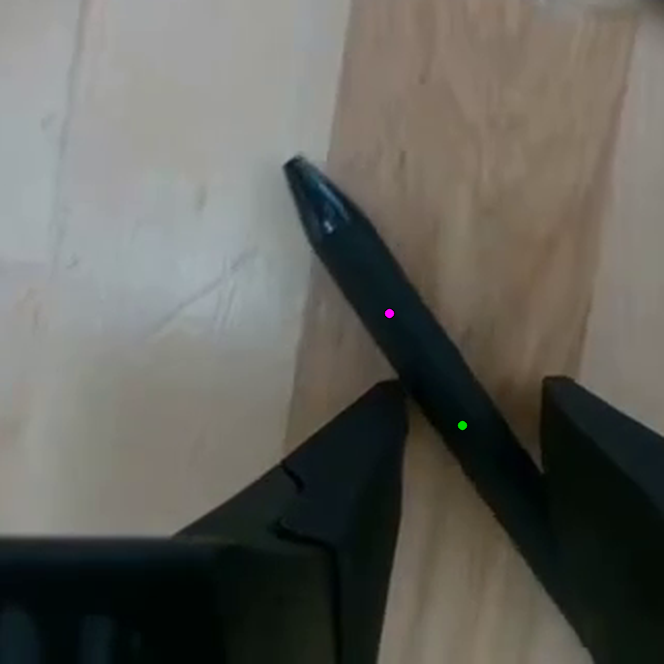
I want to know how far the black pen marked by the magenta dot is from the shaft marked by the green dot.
18 mm
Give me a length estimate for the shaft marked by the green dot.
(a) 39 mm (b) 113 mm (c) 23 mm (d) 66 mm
d
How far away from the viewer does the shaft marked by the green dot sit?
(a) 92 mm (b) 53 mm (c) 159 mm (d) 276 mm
a
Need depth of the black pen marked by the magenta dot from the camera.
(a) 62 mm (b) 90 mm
b
